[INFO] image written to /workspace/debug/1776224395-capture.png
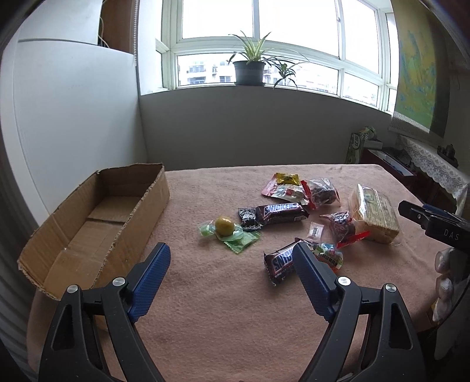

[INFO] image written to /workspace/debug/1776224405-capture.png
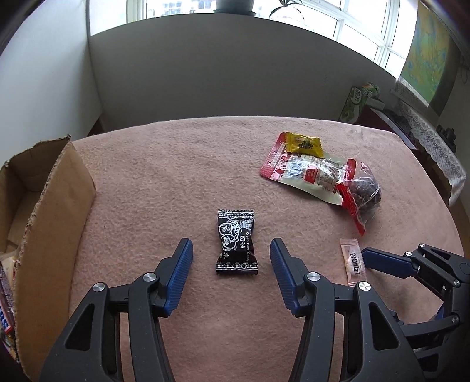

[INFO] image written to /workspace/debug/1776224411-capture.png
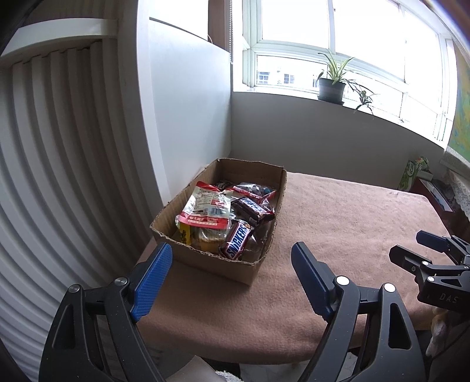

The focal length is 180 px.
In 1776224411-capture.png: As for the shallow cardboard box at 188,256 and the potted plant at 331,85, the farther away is the potted plant.
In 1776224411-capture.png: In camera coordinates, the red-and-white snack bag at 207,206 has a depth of 11.3 in.
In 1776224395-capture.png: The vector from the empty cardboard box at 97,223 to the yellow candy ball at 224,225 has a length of 8.8 in.
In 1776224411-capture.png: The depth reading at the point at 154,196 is 12.9 in.
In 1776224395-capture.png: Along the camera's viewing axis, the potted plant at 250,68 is 24.9 in out.
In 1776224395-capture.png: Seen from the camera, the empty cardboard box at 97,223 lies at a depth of 9.7 in.
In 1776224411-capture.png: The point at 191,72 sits 14.2 in from the camera.
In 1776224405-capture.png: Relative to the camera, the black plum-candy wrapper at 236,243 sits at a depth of 4.8 in.
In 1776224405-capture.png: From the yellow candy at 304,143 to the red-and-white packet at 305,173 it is 1.8 in.
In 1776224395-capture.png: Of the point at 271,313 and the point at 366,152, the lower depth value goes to the point at 271,313.
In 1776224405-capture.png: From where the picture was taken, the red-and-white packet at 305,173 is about 6.5 in away.
